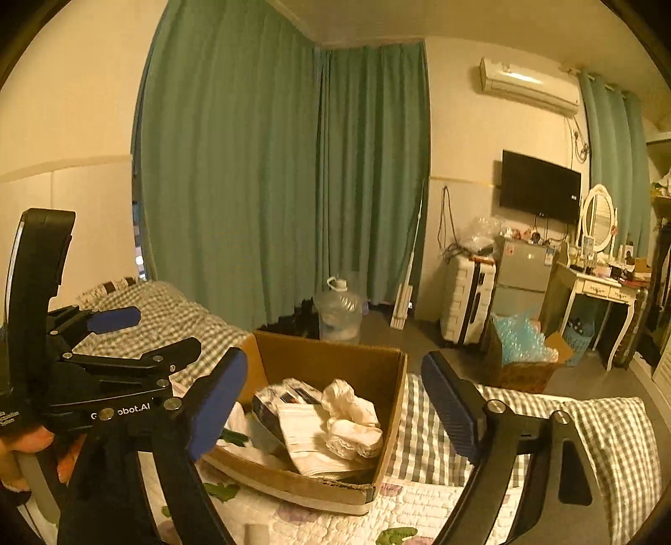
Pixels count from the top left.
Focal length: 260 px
deeper of pixel (x=271, y=211) and pixel (x=407, y=252): pixel (x=407, y=252)
pixel (x=339, y=247) depth (from camera) (metres): 2.2
pixel (x=266, y=253) camera depth (metres): 1.6
pixel (x=376, y=317) range from camera (metres): 2.1
pixel (x=244, y=255) distance from lens (metres): 1.4
pixel (x=322, y=243) distance from lens (metres): 2.2
range pixel (x=376, y=317) to pixel (x=322, y=243) (metres): 0.8
